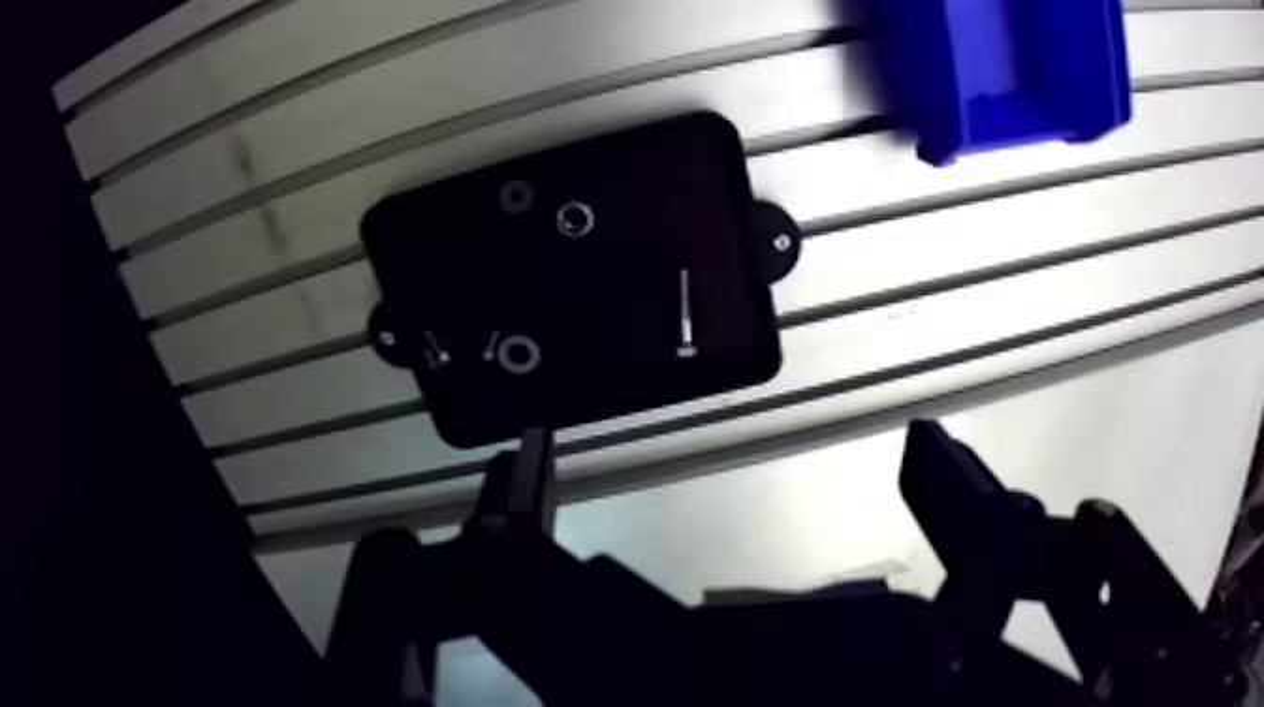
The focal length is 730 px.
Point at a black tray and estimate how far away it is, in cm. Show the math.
Location: (621, 282)
Endpoints: (373, 334), (764, 239)
Size in pixels = √((764 − 373)² + (334 − 239)²) = 402 px
Physical size ≈ 22.0 cm
Distance from the camera = focal length × physical size ÷ size in pixels = 730 × 22.0 ÷ 402 = 40.0 cm
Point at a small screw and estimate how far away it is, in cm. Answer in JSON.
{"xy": [437, 346], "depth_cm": 39.5}
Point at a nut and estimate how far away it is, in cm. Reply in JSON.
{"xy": [576, 220], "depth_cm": 36.5}
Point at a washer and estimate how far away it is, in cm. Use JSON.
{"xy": [514, 350], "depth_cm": 39.9}
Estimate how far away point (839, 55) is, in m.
0.33
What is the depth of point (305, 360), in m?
0.42
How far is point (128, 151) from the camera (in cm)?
35.3
